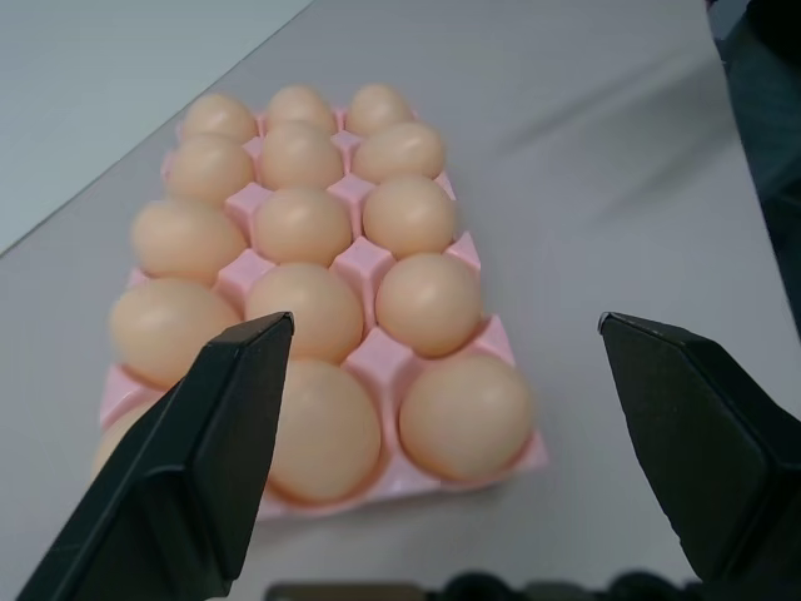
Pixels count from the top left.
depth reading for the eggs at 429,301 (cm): 17
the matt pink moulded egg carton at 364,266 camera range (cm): 20
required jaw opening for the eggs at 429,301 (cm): 4
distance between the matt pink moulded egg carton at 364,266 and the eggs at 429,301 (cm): 4
